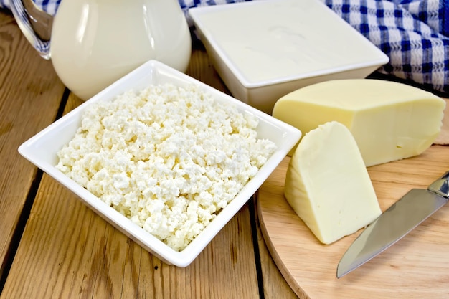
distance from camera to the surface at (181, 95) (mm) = 446
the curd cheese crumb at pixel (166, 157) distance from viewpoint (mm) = 397
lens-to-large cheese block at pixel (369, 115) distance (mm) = 444
